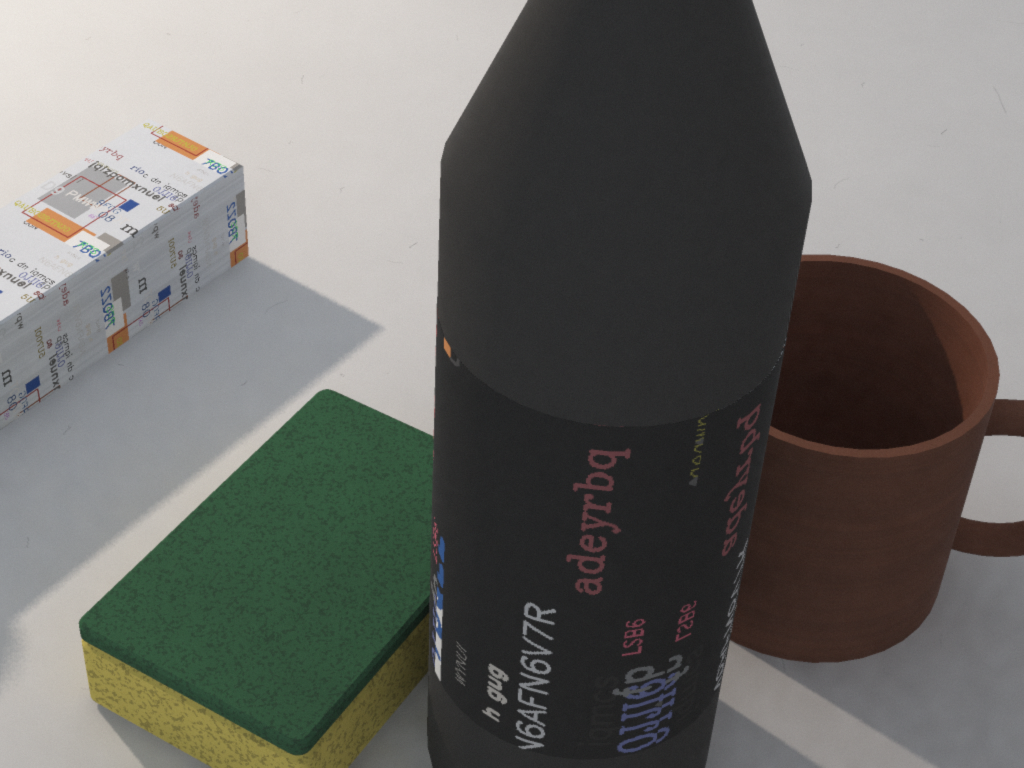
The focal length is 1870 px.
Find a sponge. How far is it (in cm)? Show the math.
Pixel: (281, 599)
Edges: (201, 503), (396, 708)
Size in pixels = √((396 - 201)² + (708 - 503)²) = 283 px
Physical size ≈ 7.9 cm
Distance = focal length × physical size / size in pixels = 1870 × 7.9 / 283 = 52.2 cm
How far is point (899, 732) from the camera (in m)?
0.513
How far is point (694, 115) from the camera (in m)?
0.346
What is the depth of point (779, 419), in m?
0.577
